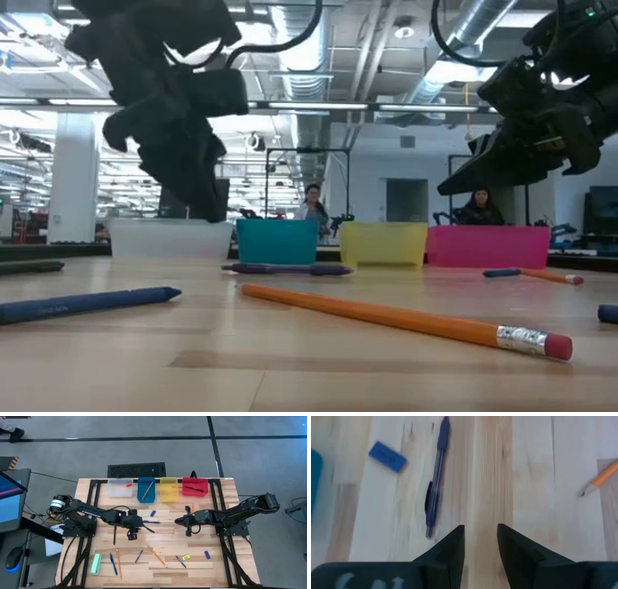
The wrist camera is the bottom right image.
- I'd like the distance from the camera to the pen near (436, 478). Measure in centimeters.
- approximately 17.4 centimeters
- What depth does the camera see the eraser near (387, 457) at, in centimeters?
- approximately 18.0 centimeters
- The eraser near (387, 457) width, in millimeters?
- approximately 20 millimeters
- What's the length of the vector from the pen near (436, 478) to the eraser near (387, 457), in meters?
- approximately 0.064 meters
